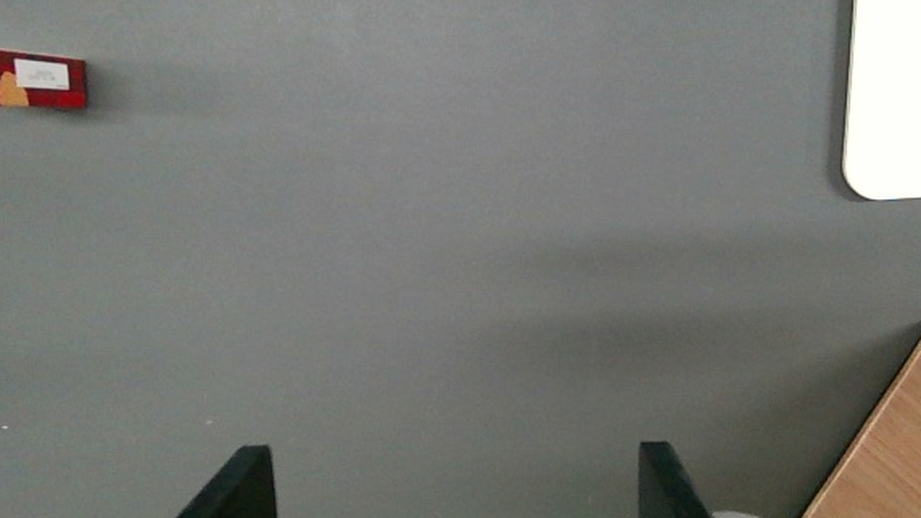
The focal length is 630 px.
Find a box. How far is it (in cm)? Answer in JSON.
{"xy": [15, 79], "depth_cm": 48.5}
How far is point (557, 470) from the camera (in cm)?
62.7
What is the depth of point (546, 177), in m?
0.555
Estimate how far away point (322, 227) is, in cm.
56.7
